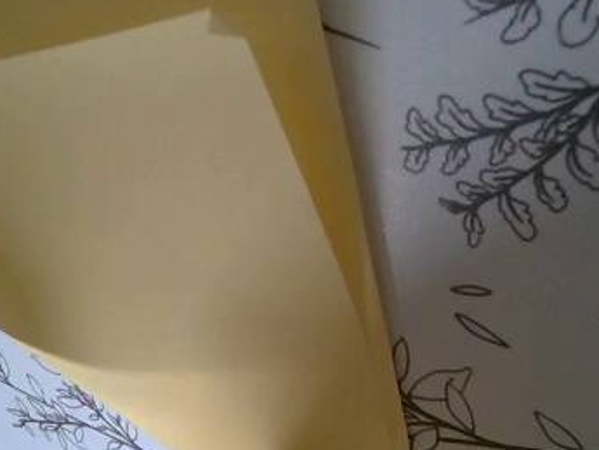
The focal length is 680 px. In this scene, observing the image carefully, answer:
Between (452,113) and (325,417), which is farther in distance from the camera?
(325,417)

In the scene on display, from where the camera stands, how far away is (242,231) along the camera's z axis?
0.08 metres

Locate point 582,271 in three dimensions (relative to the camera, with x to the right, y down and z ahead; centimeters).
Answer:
(2.5, 0.4, 6.1)

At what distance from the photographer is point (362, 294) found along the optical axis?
2.86 inches

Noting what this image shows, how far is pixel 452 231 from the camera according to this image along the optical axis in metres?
0.07

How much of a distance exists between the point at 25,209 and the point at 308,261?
0.05 m

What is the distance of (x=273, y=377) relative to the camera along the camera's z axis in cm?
8.4

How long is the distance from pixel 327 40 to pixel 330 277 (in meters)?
0.03

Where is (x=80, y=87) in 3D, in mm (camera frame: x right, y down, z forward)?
(-26, -16, 81)

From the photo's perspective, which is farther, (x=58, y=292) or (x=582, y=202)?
(x=58, y=292)

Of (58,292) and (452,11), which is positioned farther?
(58,292)

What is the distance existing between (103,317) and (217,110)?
0.04 meters

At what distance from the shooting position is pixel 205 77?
2.80 inches

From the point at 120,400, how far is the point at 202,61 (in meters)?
0.06

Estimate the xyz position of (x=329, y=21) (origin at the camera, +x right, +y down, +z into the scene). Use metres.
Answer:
(0.003, -0.019, 0.063)

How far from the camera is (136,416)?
0.10 meters

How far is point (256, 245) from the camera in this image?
0.08m

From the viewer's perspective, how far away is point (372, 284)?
0.235 ft

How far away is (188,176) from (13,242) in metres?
0.04

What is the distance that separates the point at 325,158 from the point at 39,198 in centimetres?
4.6

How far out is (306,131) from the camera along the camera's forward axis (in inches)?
2.68
